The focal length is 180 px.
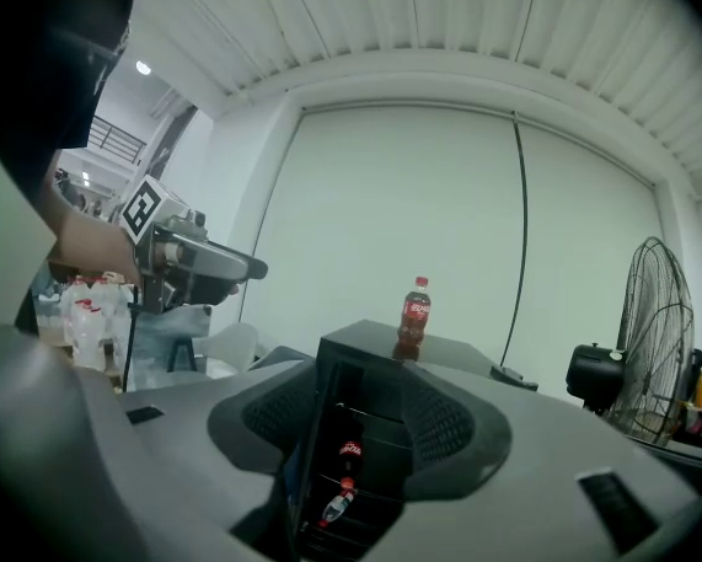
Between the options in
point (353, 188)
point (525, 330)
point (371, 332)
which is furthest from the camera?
point (353, 188)

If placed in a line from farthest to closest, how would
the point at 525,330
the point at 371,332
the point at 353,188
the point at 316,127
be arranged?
the point at 316,127, the point at 353,188, the point at 525,330, the point at 371,332

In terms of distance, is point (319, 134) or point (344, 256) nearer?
point (344, 256)

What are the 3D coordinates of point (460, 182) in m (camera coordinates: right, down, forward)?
(0.629, -0.563, 0.888)

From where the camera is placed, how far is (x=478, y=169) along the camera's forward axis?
0.85 meters

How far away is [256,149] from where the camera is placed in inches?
44.15

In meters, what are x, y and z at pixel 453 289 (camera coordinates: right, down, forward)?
(0.524, 0.049, 0.881)

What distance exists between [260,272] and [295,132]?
5.532 feet

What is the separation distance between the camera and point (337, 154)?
1.14 m

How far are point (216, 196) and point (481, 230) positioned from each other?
184.1cm

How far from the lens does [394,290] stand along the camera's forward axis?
3.196 feet

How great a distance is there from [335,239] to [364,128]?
2.839 ft

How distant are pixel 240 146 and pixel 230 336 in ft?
4.79

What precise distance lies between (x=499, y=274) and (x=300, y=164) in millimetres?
1502

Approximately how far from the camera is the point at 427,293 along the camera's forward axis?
3.021 ft

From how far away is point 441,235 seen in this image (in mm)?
912

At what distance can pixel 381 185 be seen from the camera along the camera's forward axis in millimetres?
1032

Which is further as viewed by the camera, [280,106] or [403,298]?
[280,106]

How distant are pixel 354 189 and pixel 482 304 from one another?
98.7 cm

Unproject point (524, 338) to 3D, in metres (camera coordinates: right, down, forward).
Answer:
(0.908, 0.321, 0.741)

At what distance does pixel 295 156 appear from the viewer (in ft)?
4.12

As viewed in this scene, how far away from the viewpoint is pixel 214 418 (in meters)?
0.04

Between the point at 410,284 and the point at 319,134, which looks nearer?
the point at 410,284
